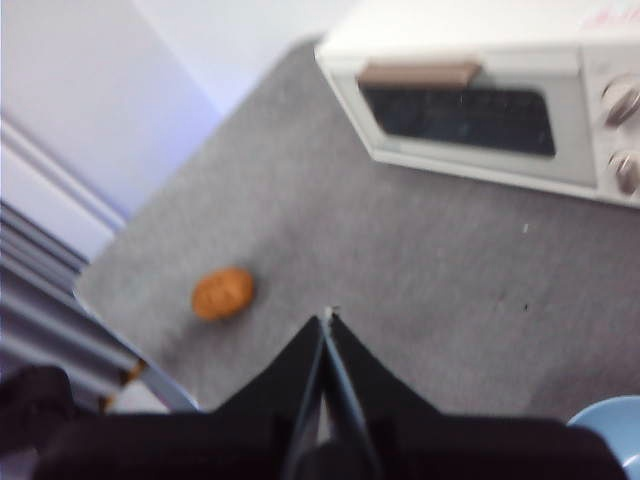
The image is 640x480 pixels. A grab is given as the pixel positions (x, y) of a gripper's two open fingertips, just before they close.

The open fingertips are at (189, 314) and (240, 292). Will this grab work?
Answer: No

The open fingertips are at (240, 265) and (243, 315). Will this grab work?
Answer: Yes

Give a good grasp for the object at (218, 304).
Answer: [[201, 322], [248, 270]]

